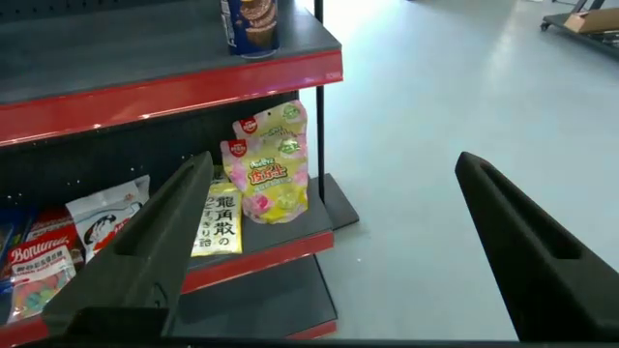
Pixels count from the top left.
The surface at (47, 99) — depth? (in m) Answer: 0.33
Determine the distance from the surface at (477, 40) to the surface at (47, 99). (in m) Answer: 2.82
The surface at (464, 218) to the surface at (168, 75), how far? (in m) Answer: 1.33
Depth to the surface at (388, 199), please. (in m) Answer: 1.42
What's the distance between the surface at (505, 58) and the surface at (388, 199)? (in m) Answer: 1.67
